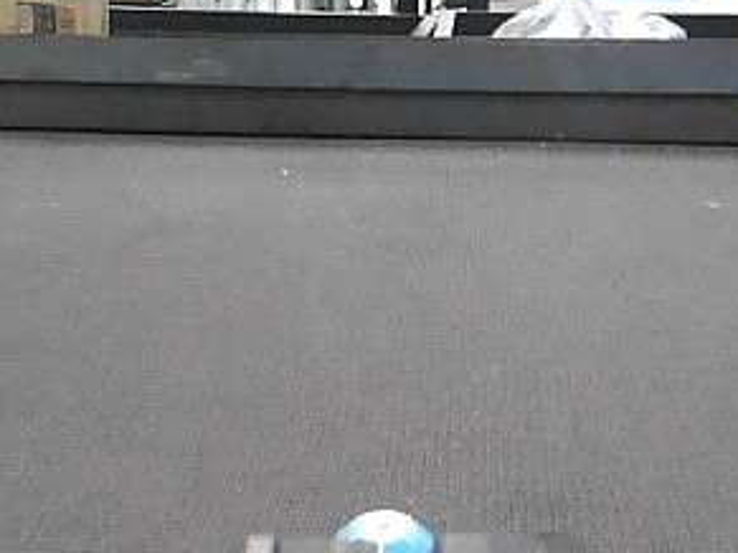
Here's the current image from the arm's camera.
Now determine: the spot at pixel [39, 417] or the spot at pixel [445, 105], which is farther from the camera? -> spot at pixel [445, 105]
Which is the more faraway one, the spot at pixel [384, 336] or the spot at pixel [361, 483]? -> spot at pixel [384, 336]
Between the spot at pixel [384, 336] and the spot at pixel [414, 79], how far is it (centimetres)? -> 42
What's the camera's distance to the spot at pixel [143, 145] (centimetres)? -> 100
